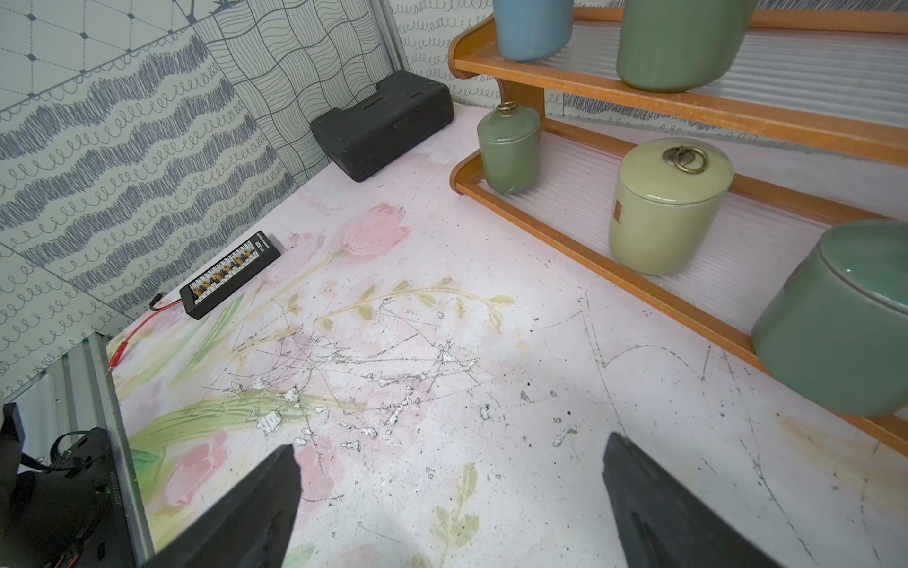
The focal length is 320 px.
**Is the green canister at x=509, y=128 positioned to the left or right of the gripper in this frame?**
Right

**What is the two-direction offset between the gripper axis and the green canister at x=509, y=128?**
Right: 6.5cm, then up: 6.7cm

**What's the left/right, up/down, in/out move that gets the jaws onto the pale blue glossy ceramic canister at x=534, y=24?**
Right: 7.5cm, then up: 15.1cm, then forward: 29.5cm

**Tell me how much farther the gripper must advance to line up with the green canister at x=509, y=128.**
~33.7cm

